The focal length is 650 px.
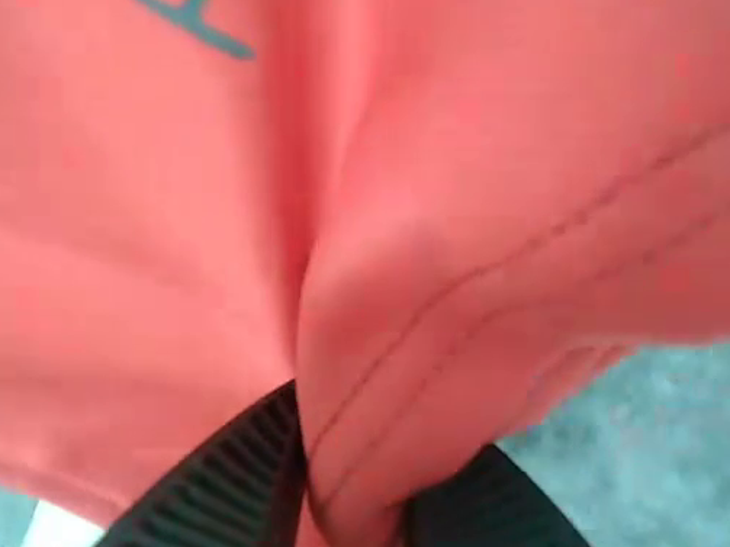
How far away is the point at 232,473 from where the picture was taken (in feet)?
0.328

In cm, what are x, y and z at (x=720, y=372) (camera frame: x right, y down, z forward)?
(7.2, 2.0, 12.9)

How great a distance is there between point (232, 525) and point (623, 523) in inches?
4.19

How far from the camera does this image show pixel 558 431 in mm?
142

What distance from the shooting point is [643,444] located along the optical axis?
0.463 ft

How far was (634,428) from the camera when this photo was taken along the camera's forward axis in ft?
0.457

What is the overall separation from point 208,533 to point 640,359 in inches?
3.50

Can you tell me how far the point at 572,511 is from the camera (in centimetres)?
15.4

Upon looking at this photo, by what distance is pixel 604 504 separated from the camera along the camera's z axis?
0.499 feet

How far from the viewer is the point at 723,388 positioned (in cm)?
13.1

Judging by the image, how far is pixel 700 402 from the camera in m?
0.134

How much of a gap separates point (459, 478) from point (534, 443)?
50 millimetres

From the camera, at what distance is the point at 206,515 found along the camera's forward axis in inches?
3.59

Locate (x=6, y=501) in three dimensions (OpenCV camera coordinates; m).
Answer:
(-0.094, 0.060, 0.176)

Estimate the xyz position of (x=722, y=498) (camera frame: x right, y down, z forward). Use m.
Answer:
(0.083, 0.052, 0.147)
